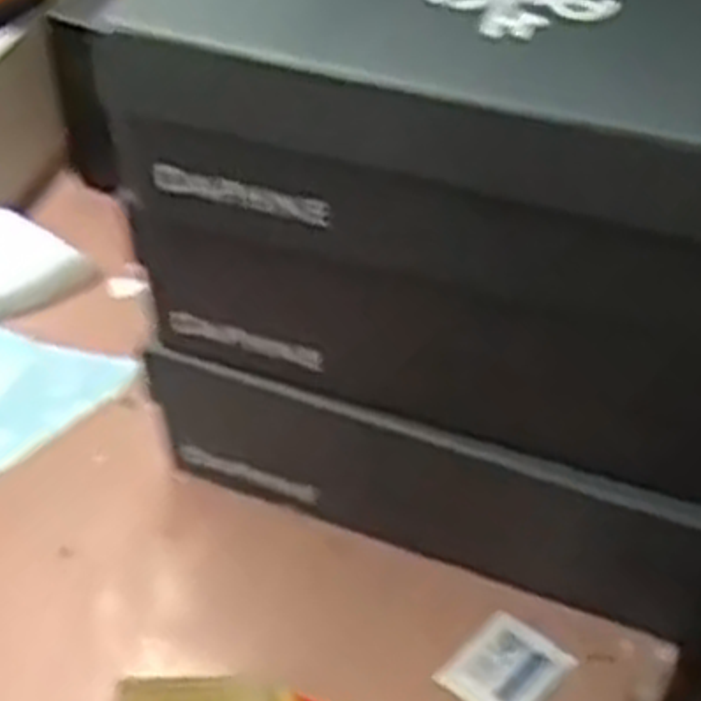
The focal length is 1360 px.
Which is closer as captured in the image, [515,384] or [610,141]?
[610,141]

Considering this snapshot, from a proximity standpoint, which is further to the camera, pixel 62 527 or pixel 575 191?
pixel 62 527

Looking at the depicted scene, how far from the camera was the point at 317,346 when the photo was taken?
61.1 cm

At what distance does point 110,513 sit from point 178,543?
4.2cm

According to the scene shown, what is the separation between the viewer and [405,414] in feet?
2.022

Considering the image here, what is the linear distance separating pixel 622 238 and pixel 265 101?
0.141m

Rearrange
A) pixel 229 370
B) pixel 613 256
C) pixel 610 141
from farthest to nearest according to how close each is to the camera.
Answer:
pixel 229 370
pixel 613 256
pixel 610 141

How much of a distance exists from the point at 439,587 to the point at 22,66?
40.3 centimetres

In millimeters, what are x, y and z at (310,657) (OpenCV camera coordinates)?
(-18, 144, 653)

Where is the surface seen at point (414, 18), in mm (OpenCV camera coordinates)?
(24, -125, 503)

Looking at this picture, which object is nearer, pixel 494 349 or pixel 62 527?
pixel 494 349

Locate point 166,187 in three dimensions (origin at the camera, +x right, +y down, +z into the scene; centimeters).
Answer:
(-7.5, -6.7, 55.5)

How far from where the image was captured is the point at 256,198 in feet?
1.790

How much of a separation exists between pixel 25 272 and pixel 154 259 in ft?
0.765

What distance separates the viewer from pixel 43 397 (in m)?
0.751

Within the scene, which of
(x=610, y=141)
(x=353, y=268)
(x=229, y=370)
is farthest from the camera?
(x=229, y=370)

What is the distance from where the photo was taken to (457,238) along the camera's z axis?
52.1 centimetres

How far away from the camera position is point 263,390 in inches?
25.35

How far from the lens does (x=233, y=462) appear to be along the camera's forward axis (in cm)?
69.4

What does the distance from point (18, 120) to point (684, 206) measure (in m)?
0.490

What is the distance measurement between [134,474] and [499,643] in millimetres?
214

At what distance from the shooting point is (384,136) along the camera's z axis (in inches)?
19.35

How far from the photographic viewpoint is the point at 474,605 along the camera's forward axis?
0.651 meters
